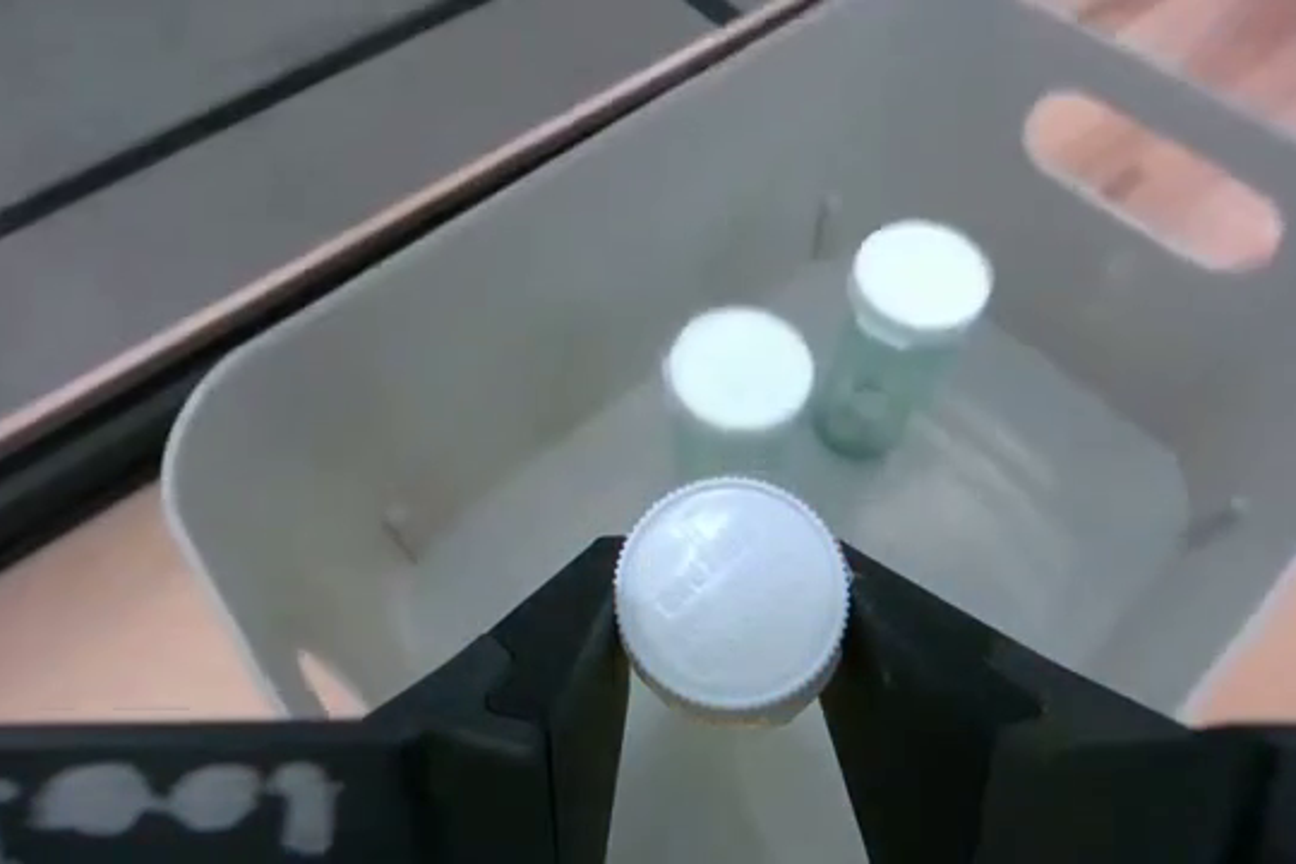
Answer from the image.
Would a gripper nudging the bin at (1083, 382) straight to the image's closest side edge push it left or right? right
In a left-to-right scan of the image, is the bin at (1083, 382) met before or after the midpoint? after
